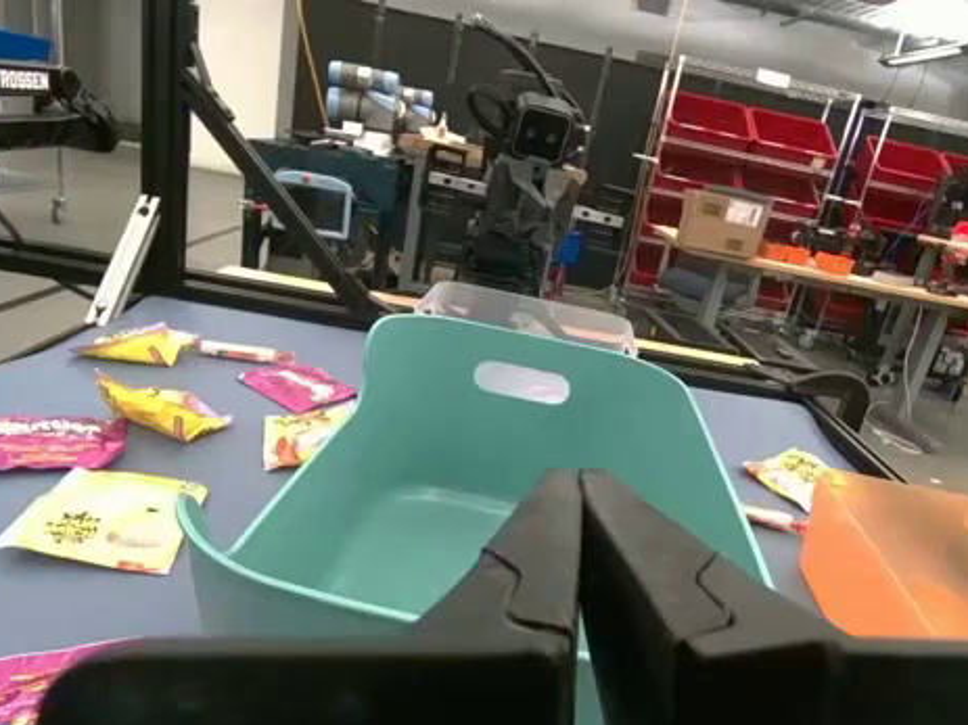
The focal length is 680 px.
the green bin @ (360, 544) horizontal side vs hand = left
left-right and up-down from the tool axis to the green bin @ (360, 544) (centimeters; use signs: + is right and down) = (-9.8, 16.3)
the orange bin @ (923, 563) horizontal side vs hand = right
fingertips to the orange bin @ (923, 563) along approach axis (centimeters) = 28.6
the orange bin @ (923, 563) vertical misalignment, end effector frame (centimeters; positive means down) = 21.9
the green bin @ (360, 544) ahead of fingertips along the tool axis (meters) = 0.225
